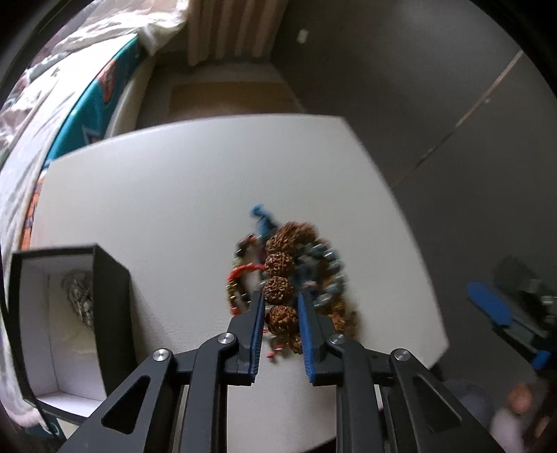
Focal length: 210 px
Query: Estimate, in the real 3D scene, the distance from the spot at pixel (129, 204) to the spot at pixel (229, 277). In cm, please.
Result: approximately 12.0 cm
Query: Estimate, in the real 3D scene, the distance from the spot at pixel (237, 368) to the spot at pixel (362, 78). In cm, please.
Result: approximately 90.0 cm
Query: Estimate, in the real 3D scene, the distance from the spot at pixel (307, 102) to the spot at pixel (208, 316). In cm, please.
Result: approximately 114.8 cm
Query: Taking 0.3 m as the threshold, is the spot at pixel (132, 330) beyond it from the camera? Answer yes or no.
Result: no
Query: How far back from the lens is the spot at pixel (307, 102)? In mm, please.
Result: approximately 953 mm
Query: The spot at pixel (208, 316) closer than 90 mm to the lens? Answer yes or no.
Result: no
